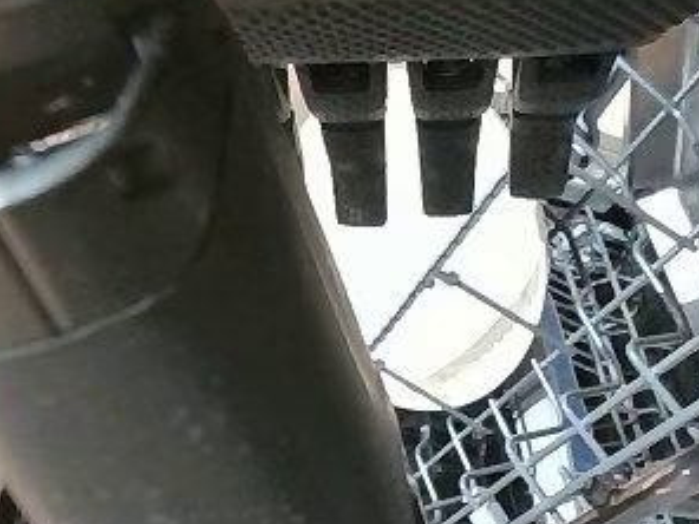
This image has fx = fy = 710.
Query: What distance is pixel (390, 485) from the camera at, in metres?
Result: Looks like 0.081 metres.
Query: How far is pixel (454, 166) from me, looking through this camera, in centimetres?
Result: About 16.3 centimetres from the camera.
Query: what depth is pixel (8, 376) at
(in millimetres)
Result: 59 millimetres, roughly.
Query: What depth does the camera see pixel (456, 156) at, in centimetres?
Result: Depth: 16.1 centimetres.
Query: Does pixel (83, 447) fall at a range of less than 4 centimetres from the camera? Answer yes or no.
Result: no
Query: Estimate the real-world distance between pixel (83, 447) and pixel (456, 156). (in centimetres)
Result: About 11.6 centimetres, straight-line.
